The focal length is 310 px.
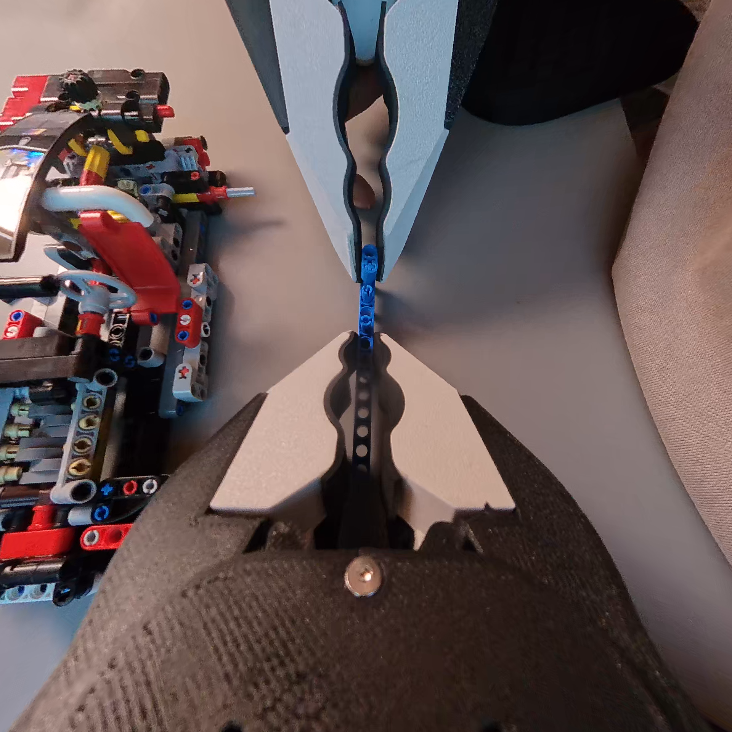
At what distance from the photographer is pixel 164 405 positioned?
0.140 metres

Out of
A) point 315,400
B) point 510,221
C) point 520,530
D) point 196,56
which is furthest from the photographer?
point 196,56

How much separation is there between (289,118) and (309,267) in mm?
70

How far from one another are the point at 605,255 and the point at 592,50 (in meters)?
0.144

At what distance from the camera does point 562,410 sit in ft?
0.486

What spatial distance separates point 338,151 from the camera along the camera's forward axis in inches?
4.81

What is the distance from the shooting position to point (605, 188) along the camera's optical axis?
0.190m

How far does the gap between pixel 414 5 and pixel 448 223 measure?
0.094 meters

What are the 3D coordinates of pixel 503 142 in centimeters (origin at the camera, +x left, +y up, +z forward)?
(-9.1, 14.7, 20.3)

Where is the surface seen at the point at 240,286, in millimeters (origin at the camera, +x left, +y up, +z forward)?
(71, 44, 172)

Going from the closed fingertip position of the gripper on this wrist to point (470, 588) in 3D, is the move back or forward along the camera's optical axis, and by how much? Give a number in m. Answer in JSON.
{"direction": "back", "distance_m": 0.104}

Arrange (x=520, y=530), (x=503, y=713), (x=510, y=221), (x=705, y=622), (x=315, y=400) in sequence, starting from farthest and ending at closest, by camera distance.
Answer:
(x=510, y=221) → (x=705, y=622) → (x=315, y=400) → (x=520, y=530) → (x=503, y=713)

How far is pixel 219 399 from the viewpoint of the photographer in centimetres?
15.3

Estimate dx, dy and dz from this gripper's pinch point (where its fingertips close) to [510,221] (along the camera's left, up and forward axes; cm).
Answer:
(-8.6, 7.2, 3.1)

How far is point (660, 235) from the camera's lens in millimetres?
151

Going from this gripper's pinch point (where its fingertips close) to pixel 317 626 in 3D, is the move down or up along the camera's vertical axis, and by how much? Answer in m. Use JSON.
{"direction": "down", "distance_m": 0.052}

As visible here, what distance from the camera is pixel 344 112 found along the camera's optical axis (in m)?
0.130

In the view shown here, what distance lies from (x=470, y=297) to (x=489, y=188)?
79 millimetres

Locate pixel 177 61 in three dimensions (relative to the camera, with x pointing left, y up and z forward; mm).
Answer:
(144, 232, 234)

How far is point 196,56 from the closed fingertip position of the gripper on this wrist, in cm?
27.0

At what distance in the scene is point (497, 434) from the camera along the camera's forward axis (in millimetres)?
82

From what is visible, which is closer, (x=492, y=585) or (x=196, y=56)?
(x=492, y=585)

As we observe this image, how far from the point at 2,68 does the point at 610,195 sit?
1.459 feet

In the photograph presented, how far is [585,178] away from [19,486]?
320 mm

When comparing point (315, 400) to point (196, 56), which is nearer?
point (315, 400)

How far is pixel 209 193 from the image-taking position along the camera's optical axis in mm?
170

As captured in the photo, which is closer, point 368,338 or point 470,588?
point 470,588
